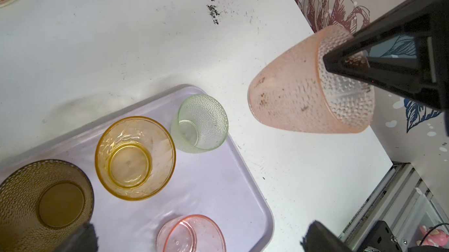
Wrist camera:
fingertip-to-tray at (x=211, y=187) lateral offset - 18 mm right
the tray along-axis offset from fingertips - 196 mm
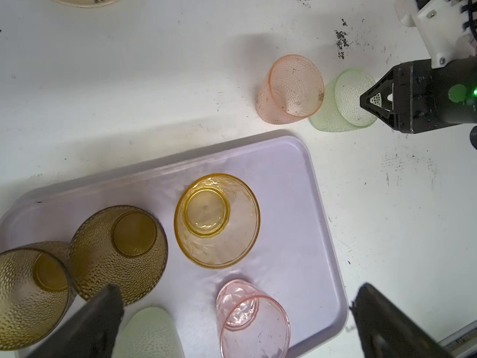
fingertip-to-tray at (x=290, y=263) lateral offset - 76 mm right
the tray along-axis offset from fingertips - 181 mm
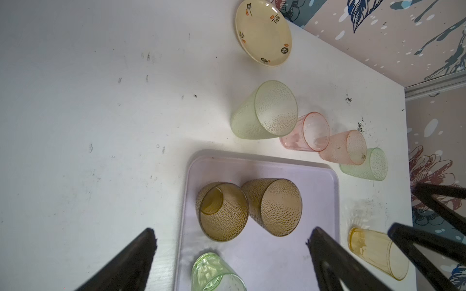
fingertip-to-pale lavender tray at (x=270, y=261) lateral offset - 80 mm right
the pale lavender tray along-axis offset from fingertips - 132 mm
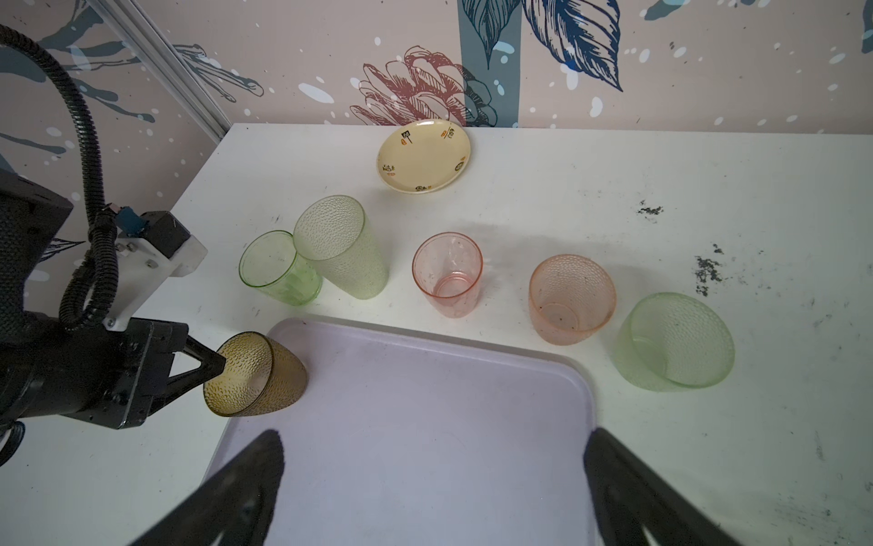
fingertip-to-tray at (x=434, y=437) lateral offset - 1 mm left
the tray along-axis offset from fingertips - 146 mm
